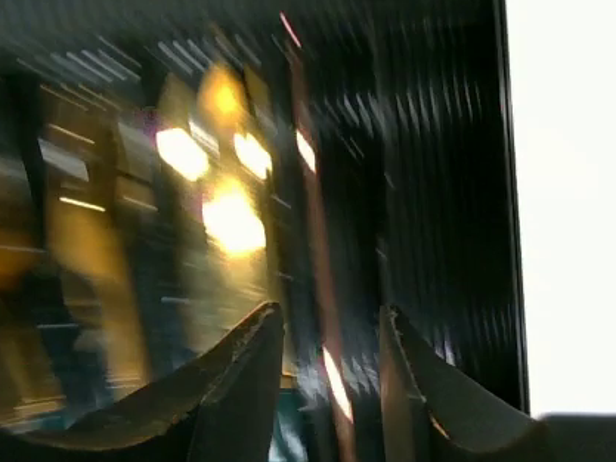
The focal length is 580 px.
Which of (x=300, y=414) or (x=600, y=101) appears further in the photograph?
(x=600, y=101)

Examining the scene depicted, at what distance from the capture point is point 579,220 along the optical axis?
29.3cm

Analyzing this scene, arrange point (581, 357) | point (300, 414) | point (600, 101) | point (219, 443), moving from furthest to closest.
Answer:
point (581, 357) > point (600, 101) > point (300, 414) > point (219, 443)

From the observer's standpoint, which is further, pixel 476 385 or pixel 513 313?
pixel 513 313

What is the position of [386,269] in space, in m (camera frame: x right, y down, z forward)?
(0.034, 0.017, 0.250)

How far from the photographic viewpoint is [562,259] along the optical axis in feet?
0.965

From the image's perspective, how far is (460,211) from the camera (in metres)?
0.260

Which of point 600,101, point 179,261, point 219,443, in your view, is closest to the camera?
point 219,443

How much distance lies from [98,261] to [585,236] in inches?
9.30

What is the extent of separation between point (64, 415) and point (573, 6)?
292 mm

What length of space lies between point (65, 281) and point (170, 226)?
43mm

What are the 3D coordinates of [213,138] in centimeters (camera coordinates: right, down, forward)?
(-3.6, -3.6, 22.9)

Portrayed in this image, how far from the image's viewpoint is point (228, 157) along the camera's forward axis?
0.761ft

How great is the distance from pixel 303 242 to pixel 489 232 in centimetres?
8.1

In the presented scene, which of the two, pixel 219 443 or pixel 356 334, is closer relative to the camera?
pixel 219 443

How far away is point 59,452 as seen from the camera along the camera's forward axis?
1.69 inches

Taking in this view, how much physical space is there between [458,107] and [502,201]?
46 millimetres

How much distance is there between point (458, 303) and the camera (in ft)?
0.880

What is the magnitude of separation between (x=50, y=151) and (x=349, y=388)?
0.153 meters

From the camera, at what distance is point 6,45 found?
0.202 metres

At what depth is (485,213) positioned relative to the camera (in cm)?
24.6

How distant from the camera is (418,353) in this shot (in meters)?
0.106

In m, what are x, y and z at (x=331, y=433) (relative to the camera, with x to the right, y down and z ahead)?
(0.011, 0.091, 0.258)
